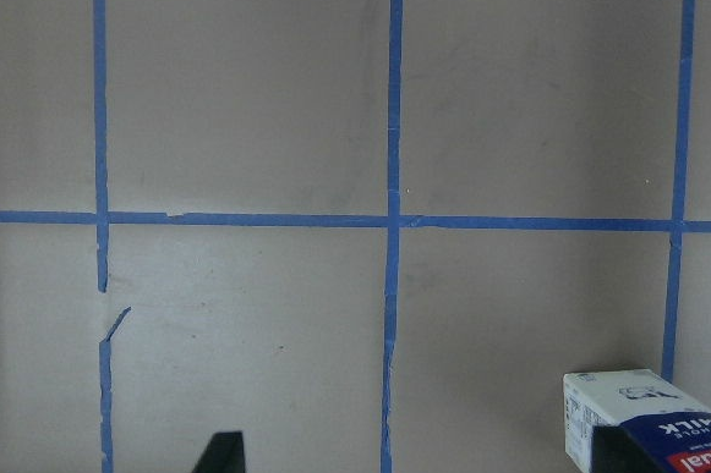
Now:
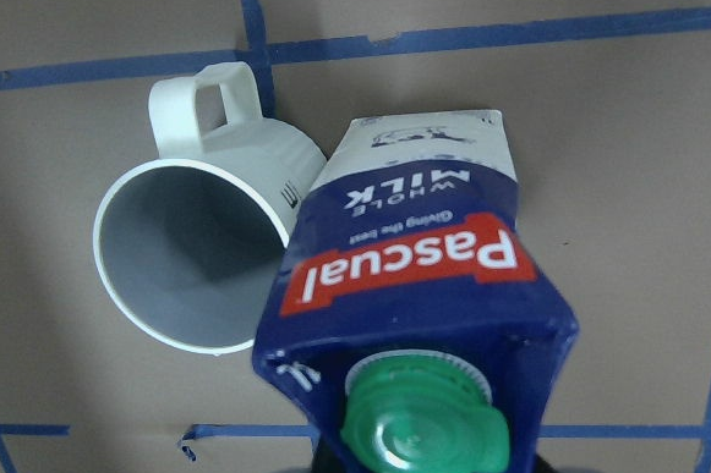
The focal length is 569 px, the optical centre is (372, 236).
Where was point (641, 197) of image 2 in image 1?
[324, 319]
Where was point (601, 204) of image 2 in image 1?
[301, 322]
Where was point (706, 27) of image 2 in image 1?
[349, 225]
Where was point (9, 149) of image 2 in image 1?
out of view
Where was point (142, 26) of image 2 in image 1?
[34, 194]
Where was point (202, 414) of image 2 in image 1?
[22, 469]
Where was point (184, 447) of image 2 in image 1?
out of view
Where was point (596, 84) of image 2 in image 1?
[293, 251]
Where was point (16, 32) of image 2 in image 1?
out of view
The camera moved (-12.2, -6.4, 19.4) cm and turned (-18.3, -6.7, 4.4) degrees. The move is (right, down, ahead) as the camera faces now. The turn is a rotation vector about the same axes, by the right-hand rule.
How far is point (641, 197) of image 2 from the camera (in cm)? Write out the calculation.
Match in image 1: (324, 319)
Lens distortion: small
With the camera's turn undone = (324, 319) rotated by (18.3, 6.7, -4.4) degrees = (391, 137)
Shift in x = 391 - 641 = -250 px
Pixels from centre = 391 - 372 = 19 px
Depth = (focal length · move right - pixels from centre · move ahead) / shift = (569 · (-12.2) - 19 · 19.4) / (-250) = (-6941.8 - 368.6) / (-250) = -7310.4 / (-250) = 29.2 cm
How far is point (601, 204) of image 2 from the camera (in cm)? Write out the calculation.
Match in image 1: (301, 322)
Lens distortion: small
With the camera's turn undone = (301, 322) rotated by (18.3, 6.7, -4.4) degrees = (368, 141)
Shift in x = 368 - 601 = -233 px
Pixels from centre = 368 - 372 = -4 px
Depth = (focal length · move right - pixels from centre · move ahead) / shift = (569 · (-12.2) - (-4) · 19.4) / (-233) = (-6941.8 - (-77.6)) / (-233) = -6864.2 / (-233) = 29.5 cm
